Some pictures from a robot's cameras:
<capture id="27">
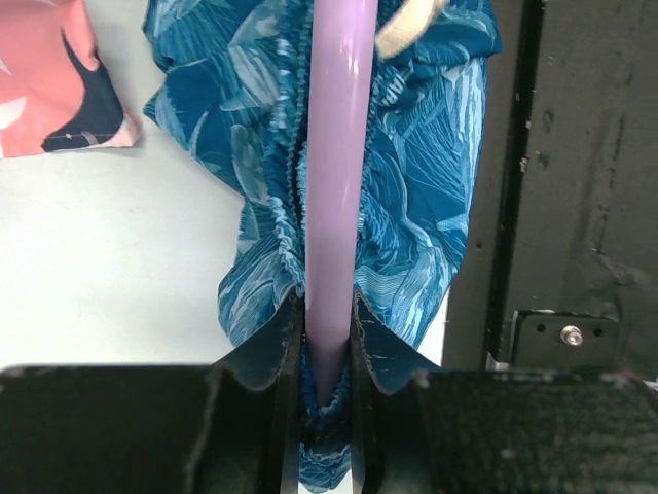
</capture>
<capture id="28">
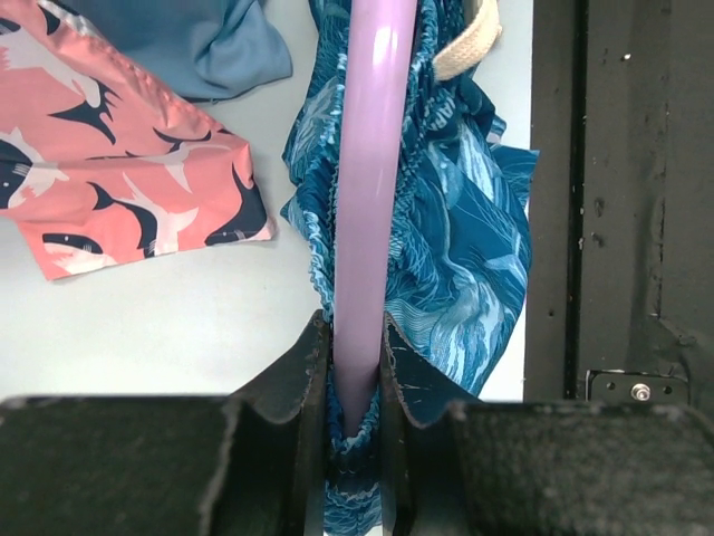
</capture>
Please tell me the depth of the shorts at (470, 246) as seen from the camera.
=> 207 mm
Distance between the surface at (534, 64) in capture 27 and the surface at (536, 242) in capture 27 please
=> 122 mm
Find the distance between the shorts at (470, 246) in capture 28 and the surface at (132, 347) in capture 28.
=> 422 mm
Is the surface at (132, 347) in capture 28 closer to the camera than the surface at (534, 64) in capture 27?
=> no
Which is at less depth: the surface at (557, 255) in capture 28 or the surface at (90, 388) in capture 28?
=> the surface at (557, 255) in capture 28
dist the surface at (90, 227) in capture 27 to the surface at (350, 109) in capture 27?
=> 306 mm
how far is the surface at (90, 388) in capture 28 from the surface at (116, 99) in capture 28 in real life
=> 344 mm
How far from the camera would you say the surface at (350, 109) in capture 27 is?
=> 82 mm
